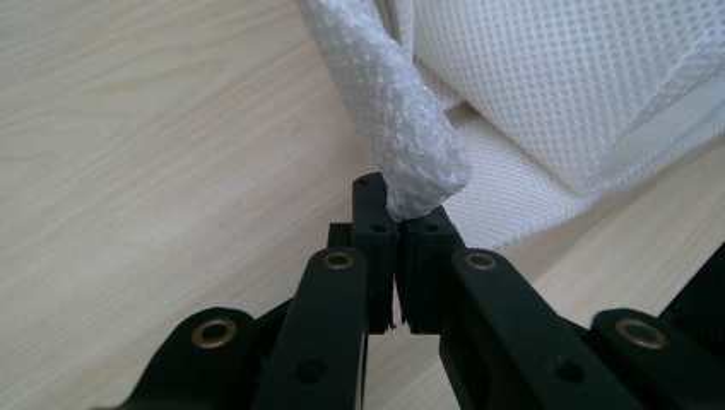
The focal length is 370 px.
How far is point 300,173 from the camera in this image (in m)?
0.185

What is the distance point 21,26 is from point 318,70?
6.34 inches

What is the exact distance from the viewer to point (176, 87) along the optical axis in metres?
0.195

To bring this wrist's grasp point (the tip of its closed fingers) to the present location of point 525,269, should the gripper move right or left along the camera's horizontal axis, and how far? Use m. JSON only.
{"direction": "right", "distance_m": 0.069}

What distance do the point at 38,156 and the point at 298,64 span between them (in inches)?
5.31

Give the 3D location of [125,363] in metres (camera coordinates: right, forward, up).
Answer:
(-0.095, 0.148, -0.064)

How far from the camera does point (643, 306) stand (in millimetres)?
177

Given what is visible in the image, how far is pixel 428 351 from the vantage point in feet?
0.527

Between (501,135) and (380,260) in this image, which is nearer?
(380,260)

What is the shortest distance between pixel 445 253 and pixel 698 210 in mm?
198

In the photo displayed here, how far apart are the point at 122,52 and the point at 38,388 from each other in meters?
0.165

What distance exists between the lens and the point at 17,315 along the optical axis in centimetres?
15.0

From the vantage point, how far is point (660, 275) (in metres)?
0.183

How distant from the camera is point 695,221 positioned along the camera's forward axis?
196 millimetres

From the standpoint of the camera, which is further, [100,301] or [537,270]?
[537,270]

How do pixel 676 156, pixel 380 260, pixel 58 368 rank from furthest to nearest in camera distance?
1. pixel 676 156
2. pixel 58 368
3. pixel 380 260

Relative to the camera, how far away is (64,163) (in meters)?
0.175

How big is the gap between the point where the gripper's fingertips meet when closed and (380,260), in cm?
2.8

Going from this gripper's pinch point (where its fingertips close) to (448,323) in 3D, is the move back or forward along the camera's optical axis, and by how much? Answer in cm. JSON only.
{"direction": "back", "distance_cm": 3.1}

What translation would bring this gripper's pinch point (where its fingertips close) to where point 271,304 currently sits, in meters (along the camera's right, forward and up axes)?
(-0.050, 0.050, -0.041)

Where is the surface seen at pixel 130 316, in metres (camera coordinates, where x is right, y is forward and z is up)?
(-0.097, 0.154, -0.047)

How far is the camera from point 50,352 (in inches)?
5.78

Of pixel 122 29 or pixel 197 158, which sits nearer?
pixel 197 158

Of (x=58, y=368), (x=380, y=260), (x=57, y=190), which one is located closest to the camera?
(x=380, y=260)

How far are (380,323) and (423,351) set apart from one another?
0.274 ft

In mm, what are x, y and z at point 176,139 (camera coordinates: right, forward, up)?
(-93, 185, 33)

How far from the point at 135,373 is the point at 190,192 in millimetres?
80
